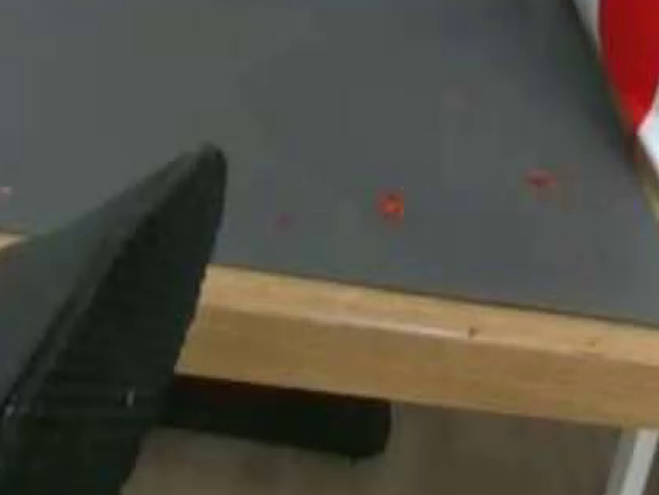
Operator: how far away is point x=428, y=91 from the camera in this shot
a: 72 mm
b: 214 mm
c: 124 mm
d: 368 mm
Robot: d
Operator: Give me the depth of point x=69, y=479.
a: 85 mm
b: 40 mm
Robot: a
Operator: From the camera's point of view, is point x=273, y=478 or point x=166, y=235 farther away?
a: point x=273, y=478
b: point x=166, y=235
Robot: a
Operator: Which is at a greater distance from the camera, point x=168, y=286 or point x=394, y=332?
a: point x=168, y=286
b: point x=394, y=332
Robot: b
Operator: the camera and point x=399, y=366 more than 510 mm apart?
a: No
b: Yes
Robot: a
